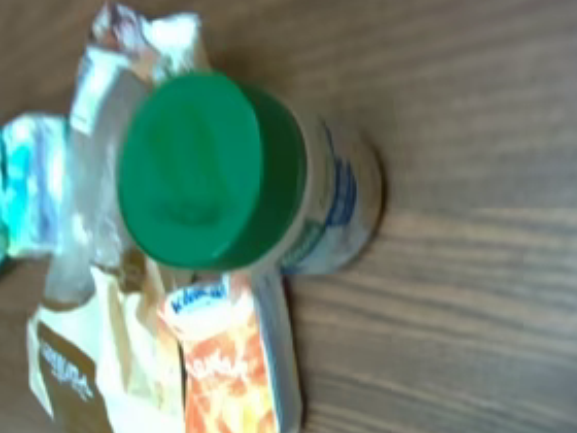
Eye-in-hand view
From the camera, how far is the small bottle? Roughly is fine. 205 mm
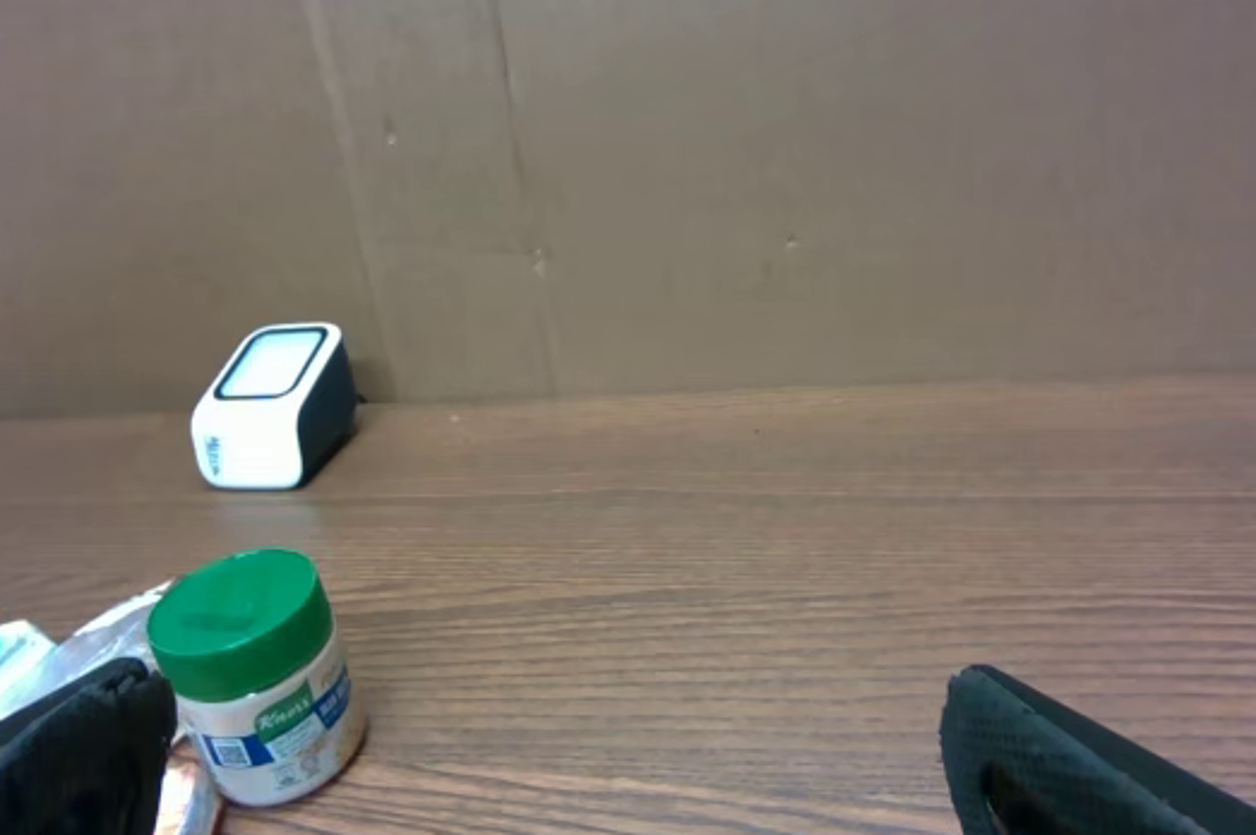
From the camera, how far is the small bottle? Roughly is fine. 281 mm
